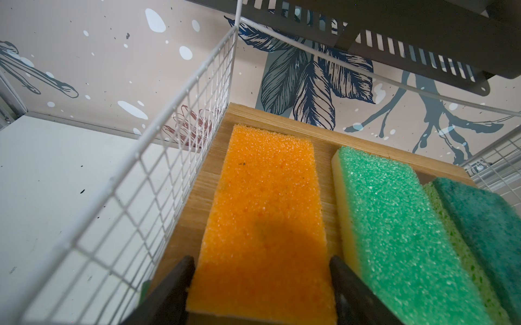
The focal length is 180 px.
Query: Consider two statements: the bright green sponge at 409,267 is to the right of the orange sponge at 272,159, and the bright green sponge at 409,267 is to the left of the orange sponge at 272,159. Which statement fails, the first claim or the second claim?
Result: the second claim
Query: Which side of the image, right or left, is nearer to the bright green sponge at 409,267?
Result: right
